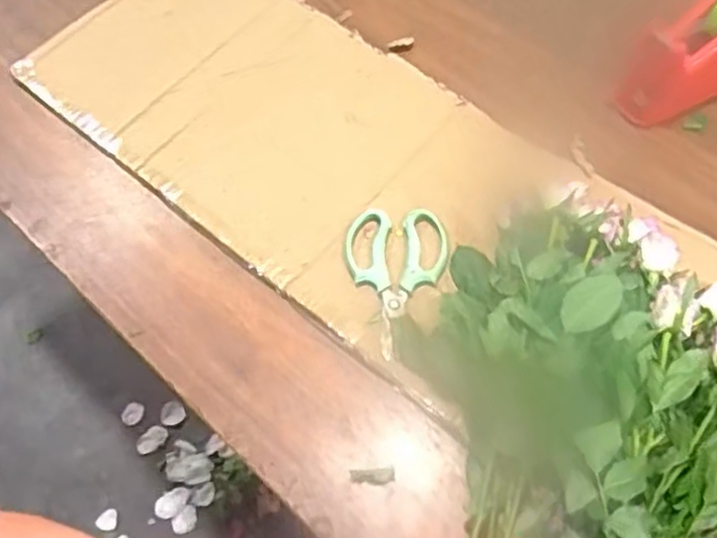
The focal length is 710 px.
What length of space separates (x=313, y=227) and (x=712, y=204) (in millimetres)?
420

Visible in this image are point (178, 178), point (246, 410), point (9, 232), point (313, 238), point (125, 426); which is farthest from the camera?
point (9, 232)

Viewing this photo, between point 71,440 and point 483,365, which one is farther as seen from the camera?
point 71,440

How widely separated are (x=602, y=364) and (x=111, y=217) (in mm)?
527

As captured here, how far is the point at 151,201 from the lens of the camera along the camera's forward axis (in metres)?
0.79

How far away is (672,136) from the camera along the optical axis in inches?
30.90

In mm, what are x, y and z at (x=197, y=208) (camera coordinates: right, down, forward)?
(-173, -66, 780)

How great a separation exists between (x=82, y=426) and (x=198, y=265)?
0.84 meters

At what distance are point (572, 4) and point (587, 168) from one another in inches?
10.11

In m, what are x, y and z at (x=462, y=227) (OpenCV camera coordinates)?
(0.107, -0.042, 0.733)

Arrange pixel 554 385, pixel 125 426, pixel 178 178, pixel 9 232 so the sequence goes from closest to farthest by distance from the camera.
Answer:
pixel 554 385 < pixel 178 178 < pixel 125 426 < pixel 9 232

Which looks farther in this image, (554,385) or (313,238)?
(313,238)

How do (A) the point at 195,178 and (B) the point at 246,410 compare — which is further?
(A) the point at 195,178

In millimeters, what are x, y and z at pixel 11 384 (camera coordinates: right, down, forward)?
(-714, 238, 1511)

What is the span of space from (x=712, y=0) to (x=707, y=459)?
536 millimetres

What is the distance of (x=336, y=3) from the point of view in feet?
3.07

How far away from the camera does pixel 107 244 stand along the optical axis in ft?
2.53

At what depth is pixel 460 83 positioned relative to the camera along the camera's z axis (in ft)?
2.86

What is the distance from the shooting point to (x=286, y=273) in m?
0.72

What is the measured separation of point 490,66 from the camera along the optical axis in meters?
0.87

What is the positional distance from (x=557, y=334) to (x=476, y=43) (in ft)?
1.45

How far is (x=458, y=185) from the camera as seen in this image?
76.4 cm

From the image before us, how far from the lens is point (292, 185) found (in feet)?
2.55
